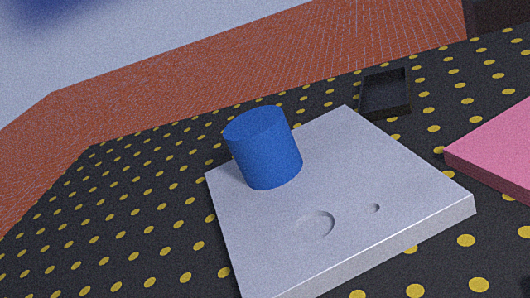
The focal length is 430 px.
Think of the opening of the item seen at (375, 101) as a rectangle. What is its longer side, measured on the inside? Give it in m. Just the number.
0.085
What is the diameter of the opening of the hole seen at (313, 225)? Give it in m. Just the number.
0.031
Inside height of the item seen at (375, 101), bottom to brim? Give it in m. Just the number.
0.009
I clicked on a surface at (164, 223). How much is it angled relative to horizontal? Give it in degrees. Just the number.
0
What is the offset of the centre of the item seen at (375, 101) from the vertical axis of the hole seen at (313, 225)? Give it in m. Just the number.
0.208
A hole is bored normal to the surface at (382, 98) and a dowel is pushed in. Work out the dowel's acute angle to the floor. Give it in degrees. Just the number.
90
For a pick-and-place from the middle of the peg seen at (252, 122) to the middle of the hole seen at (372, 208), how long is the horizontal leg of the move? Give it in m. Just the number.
0.112
